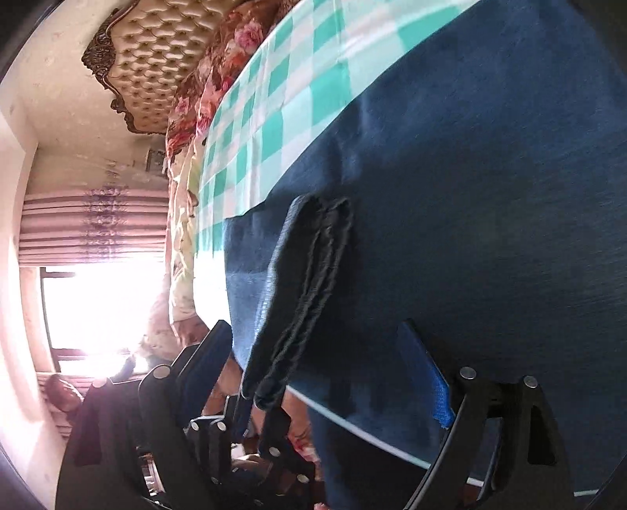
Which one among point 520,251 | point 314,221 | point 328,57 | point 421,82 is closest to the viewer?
point 520,251

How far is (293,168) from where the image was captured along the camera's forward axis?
0.21 m

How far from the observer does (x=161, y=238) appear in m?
2.19

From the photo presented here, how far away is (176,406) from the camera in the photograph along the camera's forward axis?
0.201 ft

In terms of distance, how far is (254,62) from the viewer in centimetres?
36.5

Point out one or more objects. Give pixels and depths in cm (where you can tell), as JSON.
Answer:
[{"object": "bright window", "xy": [98, 314]}, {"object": "jeans", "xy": [490, 196], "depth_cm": 9.1}]

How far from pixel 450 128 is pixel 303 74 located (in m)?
0.21

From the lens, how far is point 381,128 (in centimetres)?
13.2

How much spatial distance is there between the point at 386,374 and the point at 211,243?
1.494 ft

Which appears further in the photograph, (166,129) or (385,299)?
(166,129)

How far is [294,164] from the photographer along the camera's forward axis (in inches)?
8.08

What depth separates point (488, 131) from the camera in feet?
0.28

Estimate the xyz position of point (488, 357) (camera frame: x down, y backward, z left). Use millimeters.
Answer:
(48, -90, -86)

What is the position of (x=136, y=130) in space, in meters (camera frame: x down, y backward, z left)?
(-1.256, -1.601, 1.729)

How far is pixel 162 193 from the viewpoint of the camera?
7.203 feet

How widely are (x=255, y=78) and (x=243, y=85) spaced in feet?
0.27

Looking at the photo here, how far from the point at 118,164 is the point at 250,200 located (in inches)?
108.72

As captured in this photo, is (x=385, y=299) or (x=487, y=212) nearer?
(x=487, y=212)
